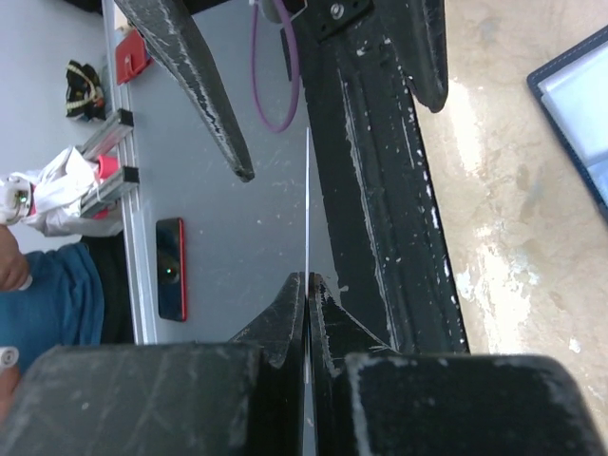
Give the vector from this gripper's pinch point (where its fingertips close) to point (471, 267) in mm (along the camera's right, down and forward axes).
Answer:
(128, 9, 146)

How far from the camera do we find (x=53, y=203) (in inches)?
30.41

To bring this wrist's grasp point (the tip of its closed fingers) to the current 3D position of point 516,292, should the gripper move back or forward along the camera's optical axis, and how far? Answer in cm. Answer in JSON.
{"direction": "forward", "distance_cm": 12.4}

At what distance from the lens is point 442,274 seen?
308 mm

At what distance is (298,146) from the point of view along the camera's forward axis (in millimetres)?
408

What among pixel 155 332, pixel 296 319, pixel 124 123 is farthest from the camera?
pixel 124 123

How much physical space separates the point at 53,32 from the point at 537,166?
281.0cm

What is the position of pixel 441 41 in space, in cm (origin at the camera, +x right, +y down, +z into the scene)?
(3.9, -5.7, 11.1)

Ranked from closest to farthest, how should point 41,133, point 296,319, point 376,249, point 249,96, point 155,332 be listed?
1. point 296,319
2. point 376,249
3. point 249,96
4. point 155,332
5. point 41,133

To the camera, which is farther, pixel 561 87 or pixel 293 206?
pixel 293 206

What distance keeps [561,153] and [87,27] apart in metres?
2.890

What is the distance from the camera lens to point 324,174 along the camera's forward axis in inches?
15.08

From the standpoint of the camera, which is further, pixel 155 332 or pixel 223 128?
pixel 155 332

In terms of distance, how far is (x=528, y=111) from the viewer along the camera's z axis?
0.268 m

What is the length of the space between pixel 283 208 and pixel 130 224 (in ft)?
1.304

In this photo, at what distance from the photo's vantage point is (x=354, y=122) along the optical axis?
36.3 cm

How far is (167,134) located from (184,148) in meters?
0.060

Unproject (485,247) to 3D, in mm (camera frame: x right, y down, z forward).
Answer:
(135, 11, 288)

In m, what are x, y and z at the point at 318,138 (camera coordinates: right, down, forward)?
(0.007, -0.099, 0.388)

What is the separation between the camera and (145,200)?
64.1cm

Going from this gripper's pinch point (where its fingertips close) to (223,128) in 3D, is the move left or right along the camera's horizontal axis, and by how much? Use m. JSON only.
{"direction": "left", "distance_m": 0.026}

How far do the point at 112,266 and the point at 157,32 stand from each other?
36.12 inches

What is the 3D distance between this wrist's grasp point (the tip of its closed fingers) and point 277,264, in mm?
283

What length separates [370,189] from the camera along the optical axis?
0.351m

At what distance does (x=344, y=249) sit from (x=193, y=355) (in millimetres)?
336

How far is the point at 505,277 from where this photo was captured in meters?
0.279
